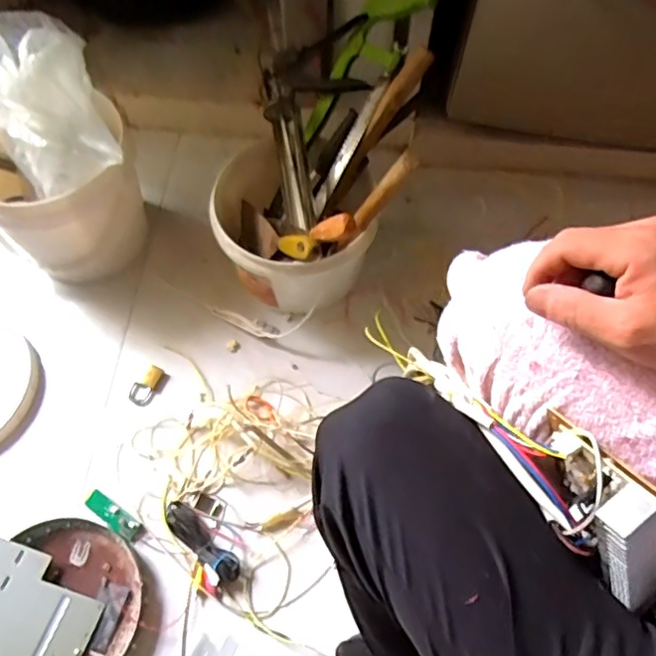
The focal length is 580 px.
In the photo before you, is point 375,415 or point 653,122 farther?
point 653,122

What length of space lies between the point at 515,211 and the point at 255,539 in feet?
2.320

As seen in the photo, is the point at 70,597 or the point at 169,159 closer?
the point at 70,597

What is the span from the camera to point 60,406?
2.625 feet

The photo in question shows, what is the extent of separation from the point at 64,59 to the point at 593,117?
82.7 cm

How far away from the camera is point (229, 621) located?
2.249 feet

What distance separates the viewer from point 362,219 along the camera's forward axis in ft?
2.384

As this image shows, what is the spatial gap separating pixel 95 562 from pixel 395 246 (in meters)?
0.611

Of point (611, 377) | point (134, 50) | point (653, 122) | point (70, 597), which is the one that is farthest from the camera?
point (134, 50)

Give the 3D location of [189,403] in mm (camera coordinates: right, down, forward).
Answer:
(-194, 105, 808)

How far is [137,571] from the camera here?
2.314 ft

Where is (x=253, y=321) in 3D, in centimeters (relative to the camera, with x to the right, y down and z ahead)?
(-11.2, -1.0, 87.0)

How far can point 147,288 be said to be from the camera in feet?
2.887

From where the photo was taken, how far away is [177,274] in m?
0.883

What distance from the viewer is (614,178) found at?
100.7 centimetres

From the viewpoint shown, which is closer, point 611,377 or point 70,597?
point 611,377

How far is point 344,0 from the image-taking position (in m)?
0.862

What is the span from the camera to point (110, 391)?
32.08 inches

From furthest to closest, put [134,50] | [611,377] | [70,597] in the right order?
[134,50], [70,597], [611,377]

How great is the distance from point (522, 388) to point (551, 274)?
8.5 cm

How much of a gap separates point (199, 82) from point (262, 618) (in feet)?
2.850

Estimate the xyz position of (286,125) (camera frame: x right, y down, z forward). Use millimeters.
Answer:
(-57, -281, 801)

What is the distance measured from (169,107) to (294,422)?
0.556 metres
